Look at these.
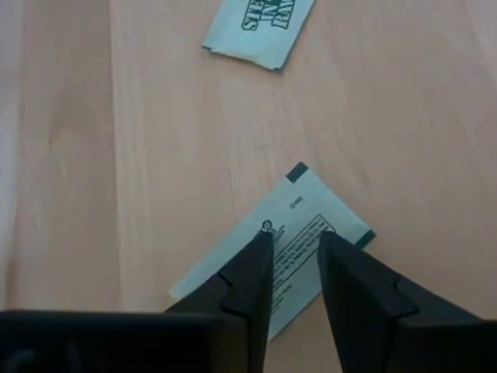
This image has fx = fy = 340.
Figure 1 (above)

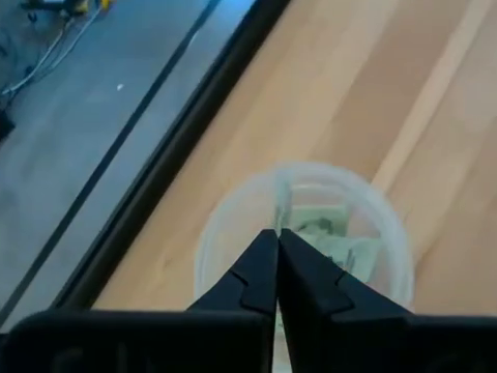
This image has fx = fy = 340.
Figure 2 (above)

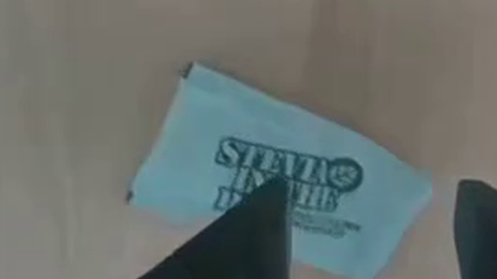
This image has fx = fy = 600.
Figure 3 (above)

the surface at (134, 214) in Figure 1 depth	13.0 centimeters
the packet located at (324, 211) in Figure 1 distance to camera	11.3 centimeters
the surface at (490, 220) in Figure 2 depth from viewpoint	18.3 centimeters
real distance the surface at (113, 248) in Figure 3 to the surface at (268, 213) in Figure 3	5.3 centimeters
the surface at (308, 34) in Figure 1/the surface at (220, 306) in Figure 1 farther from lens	The surface at (308, 34) in Figure 1
